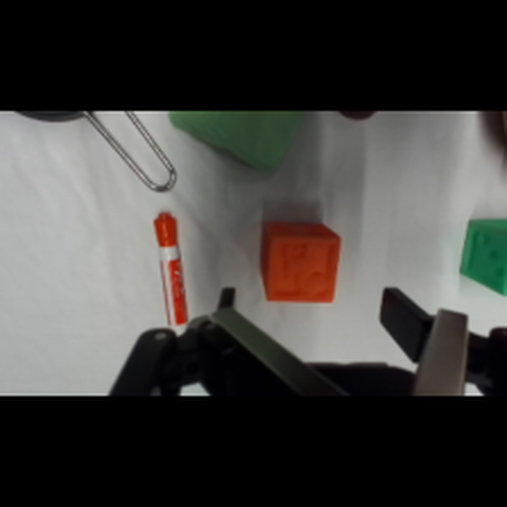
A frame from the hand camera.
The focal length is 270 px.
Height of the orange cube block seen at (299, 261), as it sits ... 4.7 centimetres
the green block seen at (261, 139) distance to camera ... 21.0 centimetres
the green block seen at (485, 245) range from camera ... 24.6 centimetres
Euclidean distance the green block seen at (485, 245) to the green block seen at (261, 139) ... 22.0 centimetres
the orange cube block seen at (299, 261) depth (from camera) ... 21.6 centimetres
